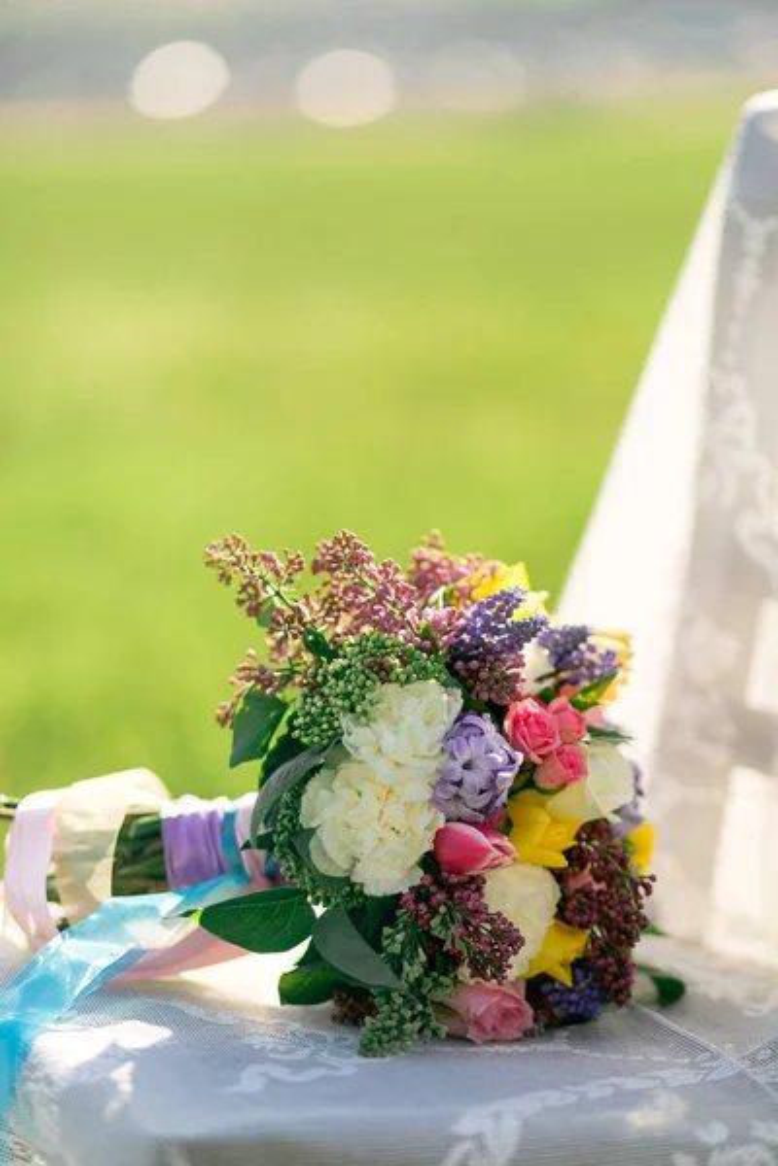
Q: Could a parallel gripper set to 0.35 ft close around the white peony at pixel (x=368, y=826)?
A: Yes.
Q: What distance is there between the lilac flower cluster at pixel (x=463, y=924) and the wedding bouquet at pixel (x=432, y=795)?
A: It's about 0.2 ft.
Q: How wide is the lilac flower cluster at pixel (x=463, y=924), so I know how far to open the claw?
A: I'd put it at 0.2 ft.
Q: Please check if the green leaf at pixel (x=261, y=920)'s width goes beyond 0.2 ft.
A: No.
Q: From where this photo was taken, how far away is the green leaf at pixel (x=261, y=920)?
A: Looks like 4.4 ft.
